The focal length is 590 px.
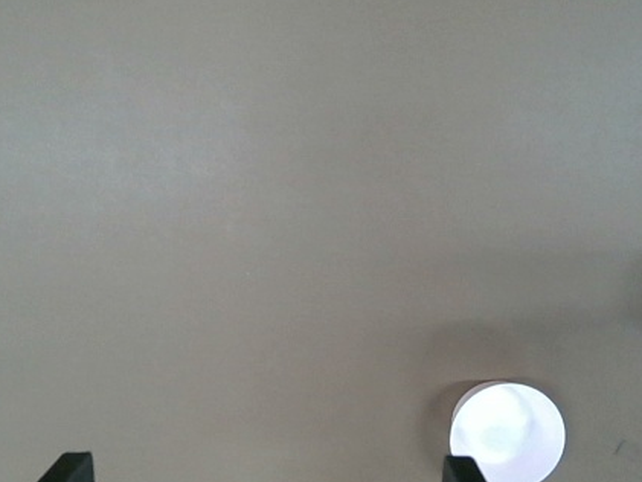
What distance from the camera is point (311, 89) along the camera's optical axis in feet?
1.995

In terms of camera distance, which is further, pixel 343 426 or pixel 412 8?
pixel 343 426

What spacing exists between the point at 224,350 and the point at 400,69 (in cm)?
34.5

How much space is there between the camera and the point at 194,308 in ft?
2.062

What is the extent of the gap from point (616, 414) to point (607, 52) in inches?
14.86

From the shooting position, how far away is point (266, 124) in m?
0.612

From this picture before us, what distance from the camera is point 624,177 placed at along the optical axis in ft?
2.010

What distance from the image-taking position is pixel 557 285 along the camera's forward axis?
24.55 inches

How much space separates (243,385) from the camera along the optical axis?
2.085ft

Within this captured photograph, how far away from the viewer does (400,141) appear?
61.2cm

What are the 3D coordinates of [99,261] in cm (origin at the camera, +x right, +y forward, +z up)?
(-23.7, 62.5, -2.2)

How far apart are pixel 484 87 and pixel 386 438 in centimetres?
38.3

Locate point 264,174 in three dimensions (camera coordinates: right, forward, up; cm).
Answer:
(-5.9, 61.6, 6.8)

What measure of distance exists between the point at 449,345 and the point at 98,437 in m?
0.400

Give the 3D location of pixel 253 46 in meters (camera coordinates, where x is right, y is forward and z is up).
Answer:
(-0.068, 0.605, 0.196)

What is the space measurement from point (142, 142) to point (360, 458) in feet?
1.352

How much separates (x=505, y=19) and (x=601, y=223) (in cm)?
22.9

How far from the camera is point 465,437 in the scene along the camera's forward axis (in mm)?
613

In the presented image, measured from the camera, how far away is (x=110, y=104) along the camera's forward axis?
61.0 centimetres
